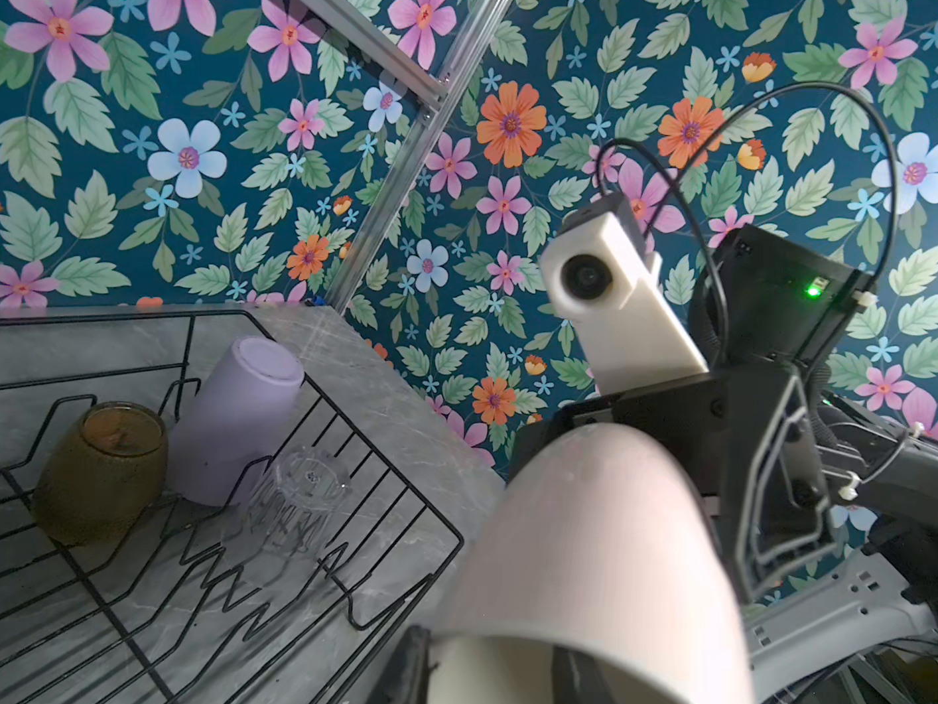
To face the rack at (79, 664) head-on, the hand should translate 26.7 cm left and 18.8 cm down.
Along the tool axis, the rack at (79, 664) sits beyond the tool tip by 12.6 cm.
The distance from the fingertips to the lilac tumbler at (234, 426) is 34.5 cm.
